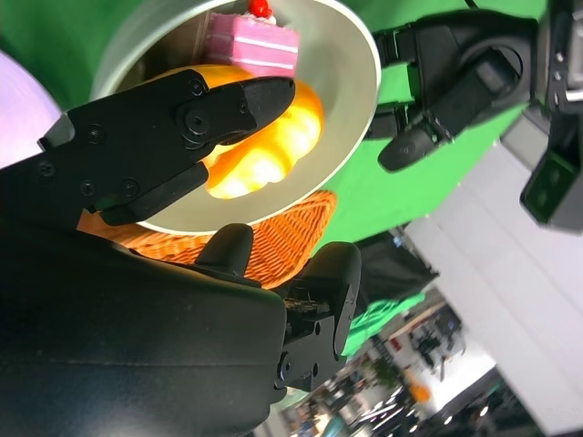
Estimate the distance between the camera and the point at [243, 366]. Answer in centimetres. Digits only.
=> 7.3
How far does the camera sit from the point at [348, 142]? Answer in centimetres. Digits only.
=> 30.5
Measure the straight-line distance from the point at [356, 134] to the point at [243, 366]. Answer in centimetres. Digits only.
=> 25.3
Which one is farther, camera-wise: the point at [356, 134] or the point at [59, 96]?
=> point at [356, 134]
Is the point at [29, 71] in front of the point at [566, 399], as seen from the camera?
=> yes
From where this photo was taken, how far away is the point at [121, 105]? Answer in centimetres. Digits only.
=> 6.9
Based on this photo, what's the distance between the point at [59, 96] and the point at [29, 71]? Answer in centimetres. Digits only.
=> 2.3
